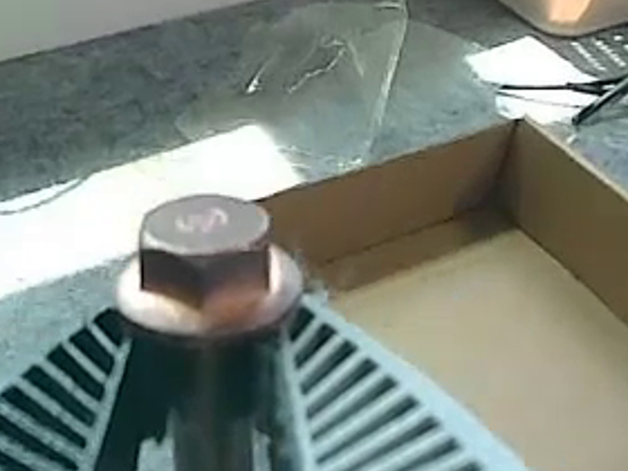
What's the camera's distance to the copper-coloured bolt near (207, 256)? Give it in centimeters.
10.5cm
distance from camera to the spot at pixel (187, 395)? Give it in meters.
0.115m
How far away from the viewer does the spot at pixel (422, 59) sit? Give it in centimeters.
56.3cm
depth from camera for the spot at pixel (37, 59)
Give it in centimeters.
52.2cm
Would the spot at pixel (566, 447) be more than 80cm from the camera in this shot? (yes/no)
no
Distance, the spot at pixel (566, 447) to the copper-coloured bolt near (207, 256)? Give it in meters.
0.296m
